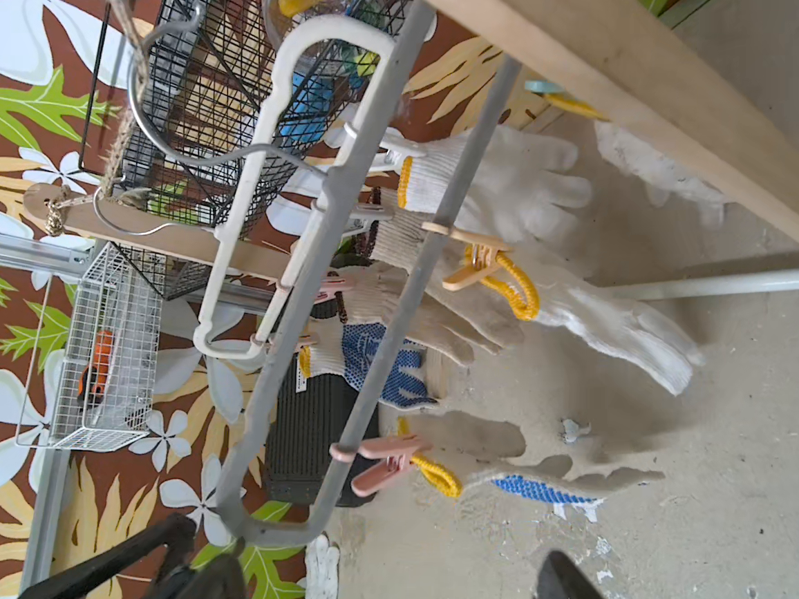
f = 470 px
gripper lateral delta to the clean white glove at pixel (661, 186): 0.249 m right.
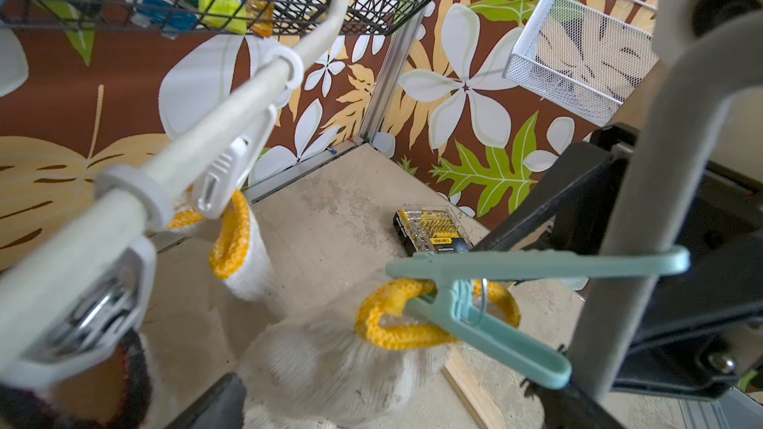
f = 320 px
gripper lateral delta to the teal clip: 0.037 m right.
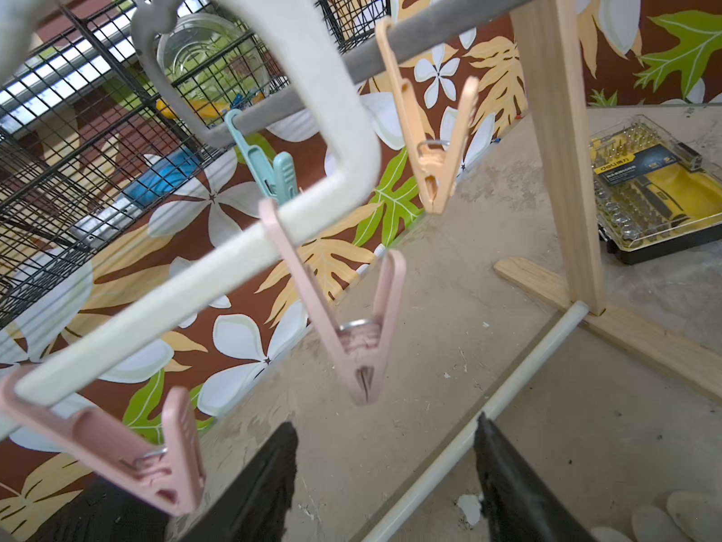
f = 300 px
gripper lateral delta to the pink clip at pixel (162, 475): 0.075 m left.
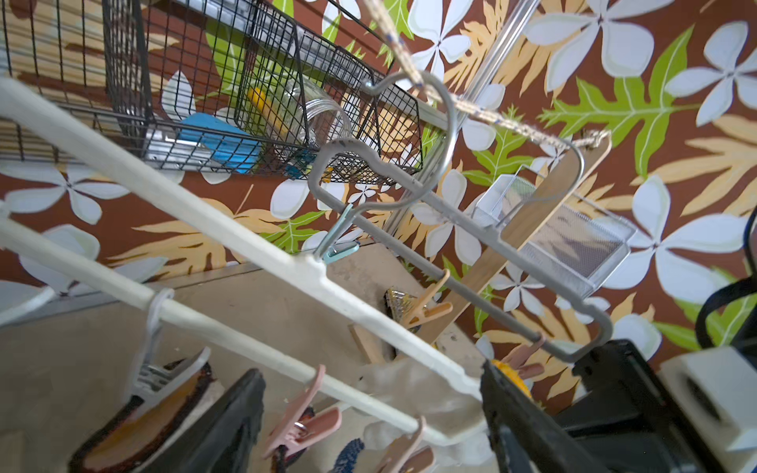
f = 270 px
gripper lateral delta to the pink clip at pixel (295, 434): 0.054 m left.
